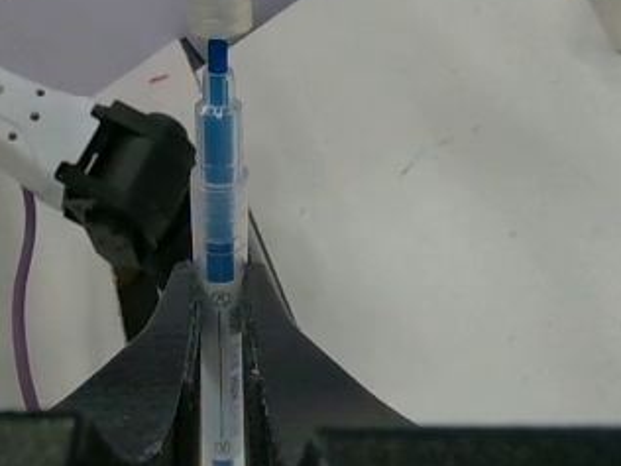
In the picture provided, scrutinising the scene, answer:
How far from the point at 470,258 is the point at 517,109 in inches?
4.60

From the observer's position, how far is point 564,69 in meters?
0.534

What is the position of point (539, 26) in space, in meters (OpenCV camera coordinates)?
(0.165, -0.150, 0.566)

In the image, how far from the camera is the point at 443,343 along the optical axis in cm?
46.6

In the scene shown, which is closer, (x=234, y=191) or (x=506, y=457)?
(x=506, y=457)

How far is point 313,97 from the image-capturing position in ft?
2.094

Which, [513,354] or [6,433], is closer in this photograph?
[6,433]

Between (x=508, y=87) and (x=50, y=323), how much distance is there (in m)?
0.401

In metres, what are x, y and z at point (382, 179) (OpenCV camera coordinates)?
(0.050, -0.038, 0.556)

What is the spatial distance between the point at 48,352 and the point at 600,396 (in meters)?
0.407

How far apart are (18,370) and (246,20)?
56.1 cm

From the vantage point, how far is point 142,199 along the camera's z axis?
0.464 meters

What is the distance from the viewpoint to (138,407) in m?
0.082

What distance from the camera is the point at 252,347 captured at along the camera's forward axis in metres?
0.102

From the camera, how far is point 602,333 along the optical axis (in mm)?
427

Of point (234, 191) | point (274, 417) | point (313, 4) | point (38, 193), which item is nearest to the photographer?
point (274, 417)

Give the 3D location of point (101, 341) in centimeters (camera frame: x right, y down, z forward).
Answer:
(-16.1, 8.3, 58.8)

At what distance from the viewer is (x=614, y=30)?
49.8 cm

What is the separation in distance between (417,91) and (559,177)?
0.141 meters

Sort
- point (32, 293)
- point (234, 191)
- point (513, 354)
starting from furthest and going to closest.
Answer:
point (32, 293), point (513, 354), point (234, 191)

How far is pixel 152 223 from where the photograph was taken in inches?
18.64

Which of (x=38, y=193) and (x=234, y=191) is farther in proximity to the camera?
(x=38, y=193)

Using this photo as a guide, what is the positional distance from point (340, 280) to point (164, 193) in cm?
13.3
